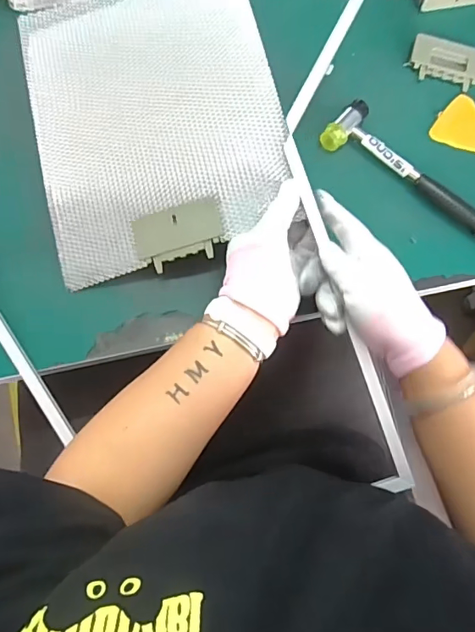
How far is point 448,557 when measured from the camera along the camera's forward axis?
0.29 m

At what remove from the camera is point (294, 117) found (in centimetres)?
46.0

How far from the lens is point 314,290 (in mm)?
450

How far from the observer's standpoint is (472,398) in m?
0.41

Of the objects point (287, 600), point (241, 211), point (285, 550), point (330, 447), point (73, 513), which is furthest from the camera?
point (330, 447)

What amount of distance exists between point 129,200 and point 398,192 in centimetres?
28.3

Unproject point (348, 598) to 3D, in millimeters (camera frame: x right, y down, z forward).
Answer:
(60, 153, 259)

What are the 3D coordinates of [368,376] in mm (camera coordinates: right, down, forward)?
(117, 54, 436)

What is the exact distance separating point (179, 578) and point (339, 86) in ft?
1.76

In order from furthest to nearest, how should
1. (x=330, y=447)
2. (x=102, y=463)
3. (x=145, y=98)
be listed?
(x=330, y=447), (x=145, y=98), (x=102, y=463)

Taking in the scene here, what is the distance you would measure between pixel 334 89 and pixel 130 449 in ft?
1.51

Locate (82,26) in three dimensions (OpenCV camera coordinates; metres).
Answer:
(-0.173, -0.321, 0.544)

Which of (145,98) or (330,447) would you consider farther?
(330,447)

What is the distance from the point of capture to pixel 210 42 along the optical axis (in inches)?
20.03

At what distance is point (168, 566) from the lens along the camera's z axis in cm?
25.5

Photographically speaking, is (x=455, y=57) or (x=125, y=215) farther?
(x=455, y=57)

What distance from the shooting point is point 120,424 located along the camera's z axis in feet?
1.19

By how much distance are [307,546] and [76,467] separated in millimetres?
178

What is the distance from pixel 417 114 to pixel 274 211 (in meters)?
0.25

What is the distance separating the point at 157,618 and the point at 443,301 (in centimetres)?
121.0

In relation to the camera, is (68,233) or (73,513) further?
(68,233)

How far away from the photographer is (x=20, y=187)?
1.641ft

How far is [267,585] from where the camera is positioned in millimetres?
251
